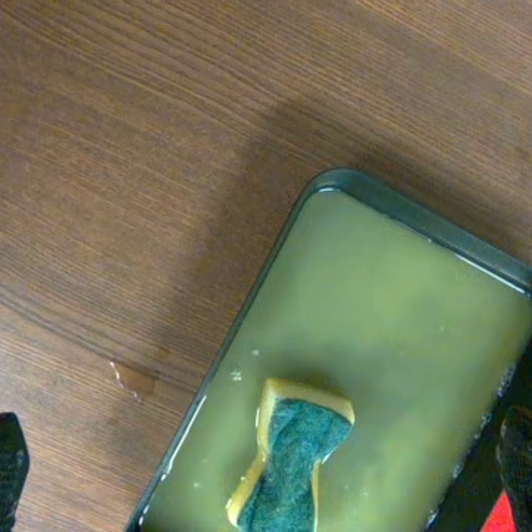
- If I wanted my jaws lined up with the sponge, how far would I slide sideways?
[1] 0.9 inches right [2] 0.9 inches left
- 1
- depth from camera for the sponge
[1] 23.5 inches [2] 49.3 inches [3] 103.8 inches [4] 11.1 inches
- 4
